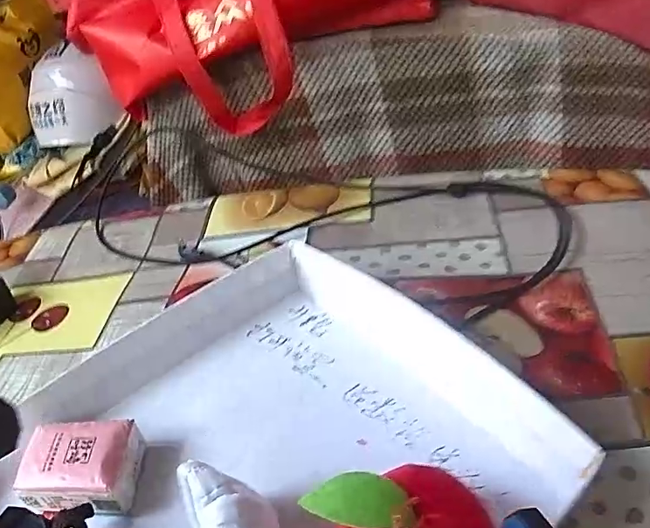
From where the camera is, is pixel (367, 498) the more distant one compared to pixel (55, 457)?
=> No
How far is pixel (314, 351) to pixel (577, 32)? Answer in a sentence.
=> The distance is about 423 mm.
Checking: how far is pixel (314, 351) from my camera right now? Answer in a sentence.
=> Pixel (314, 351) sits about 333 mm away.
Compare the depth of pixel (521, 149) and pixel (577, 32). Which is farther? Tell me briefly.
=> Pixel (521, 149).
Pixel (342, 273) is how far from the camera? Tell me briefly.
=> Approximately 335 mm.
